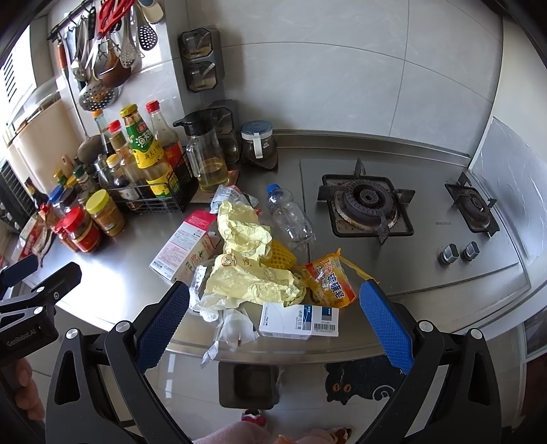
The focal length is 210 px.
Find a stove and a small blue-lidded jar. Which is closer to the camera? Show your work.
Stove: pixel (420, 229), depth ≈ 39.4 cm
Small blue-lidded jar: pixel (259, 144), depth ≈ 49.2 cm
Comparison: 39.4 < 49.2
Closer: stove
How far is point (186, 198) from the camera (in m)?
0.490
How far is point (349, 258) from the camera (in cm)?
36.3
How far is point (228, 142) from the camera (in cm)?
53.0
